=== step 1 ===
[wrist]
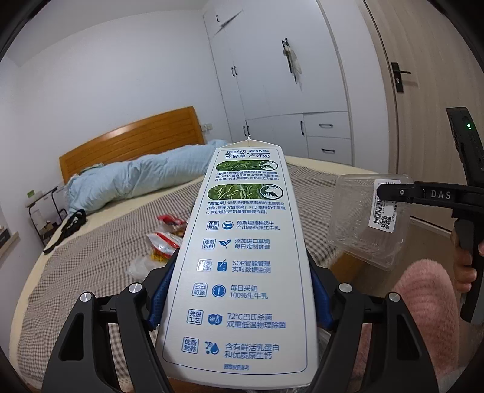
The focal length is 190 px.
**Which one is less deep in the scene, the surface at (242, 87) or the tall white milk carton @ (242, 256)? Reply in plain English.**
That's the tall white milk carton @ (242, 256).

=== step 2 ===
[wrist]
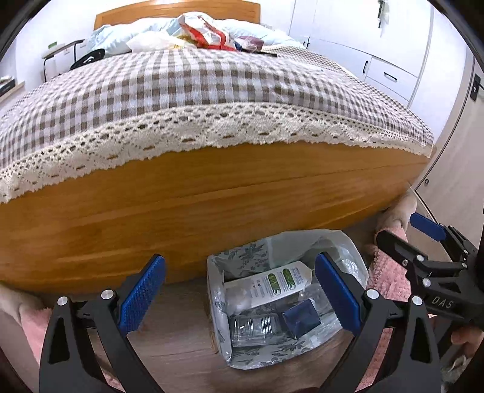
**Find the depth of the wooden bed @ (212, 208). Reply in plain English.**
Close to 0.20 m.

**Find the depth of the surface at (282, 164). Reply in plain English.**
I'd estimate 0.19 m.

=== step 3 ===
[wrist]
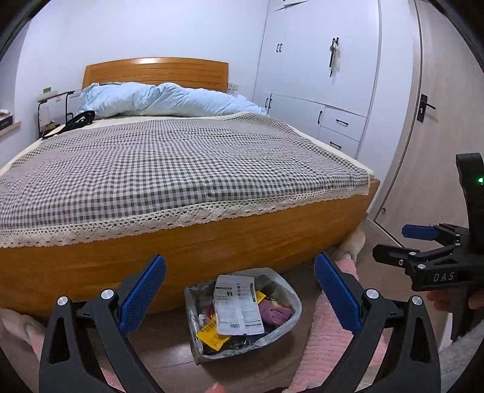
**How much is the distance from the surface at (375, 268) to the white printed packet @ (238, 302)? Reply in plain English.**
I'd say 0.83 m.

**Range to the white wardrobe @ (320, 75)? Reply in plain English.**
The white wardrobe @ (320, 75) sits about 1.26 m away.

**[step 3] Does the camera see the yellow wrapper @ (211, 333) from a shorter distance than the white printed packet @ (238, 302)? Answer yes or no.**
Yes

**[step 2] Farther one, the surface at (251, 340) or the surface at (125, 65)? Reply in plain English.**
The more distant is the surface at (251, 340).

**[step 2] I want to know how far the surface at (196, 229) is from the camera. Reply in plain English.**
Roughly 0.23 m.

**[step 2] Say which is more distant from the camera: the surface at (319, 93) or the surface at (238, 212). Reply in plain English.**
the surface at (238, 212)

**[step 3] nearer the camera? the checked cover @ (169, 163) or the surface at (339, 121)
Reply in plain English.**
The checked cover @ (169, 163) is in front.

